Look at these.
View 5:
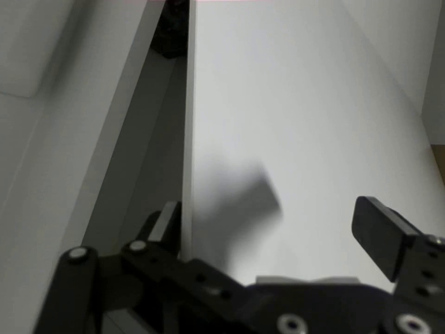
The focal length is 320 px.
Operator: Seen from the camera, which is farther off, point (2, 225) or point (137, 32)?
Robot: Point (2, 225)
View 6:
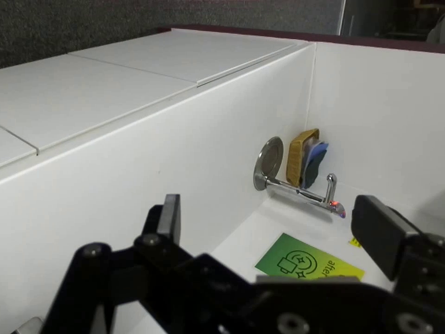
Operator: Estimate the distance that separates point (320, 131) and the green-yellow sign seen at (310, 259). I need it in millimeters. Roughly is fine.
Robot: About 586 mm
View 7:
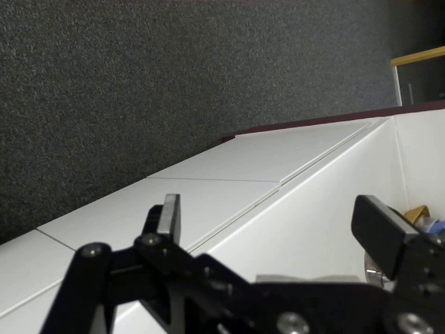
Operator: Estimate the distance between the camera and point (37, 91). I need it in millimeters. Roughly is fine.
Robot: About 1193 mm
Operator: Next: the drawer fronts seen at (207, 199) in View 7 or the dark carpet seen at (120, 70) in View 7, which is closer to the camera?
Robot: The drawer fronts
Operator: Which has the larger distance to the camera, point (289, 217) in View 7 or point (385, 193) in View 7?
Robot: Point (385, 193) in View 7
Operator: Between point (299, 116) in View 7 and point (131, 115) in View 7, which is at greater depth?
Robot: Point (299, 116) in View 7
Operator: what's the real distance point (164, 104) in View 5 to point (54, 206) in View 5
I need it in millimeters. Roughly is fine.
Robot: About 355 mm
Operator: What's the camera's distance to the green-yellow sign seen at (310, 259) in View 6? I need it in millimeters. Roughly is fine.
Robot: About 1095 mm
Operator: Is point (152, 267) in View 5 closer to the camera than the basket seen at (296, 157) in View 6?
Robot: Yep
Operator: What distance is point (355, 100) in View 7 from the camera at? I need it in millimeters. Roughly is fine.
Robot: About 3163 mm
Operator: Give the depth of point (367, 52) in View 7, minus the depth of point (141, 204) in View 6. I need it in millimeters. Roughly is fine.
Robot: 2627 mm
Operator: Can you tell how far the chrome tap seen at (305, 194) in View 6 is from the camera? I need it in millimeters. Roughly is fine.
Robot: About 1205 mm
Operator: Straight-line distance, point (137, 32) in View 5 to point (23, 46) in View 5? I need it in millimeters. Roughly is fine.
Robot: About 162 mm
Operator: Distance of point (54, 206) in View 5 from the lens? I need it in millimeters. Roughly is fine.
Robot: About 310 mm
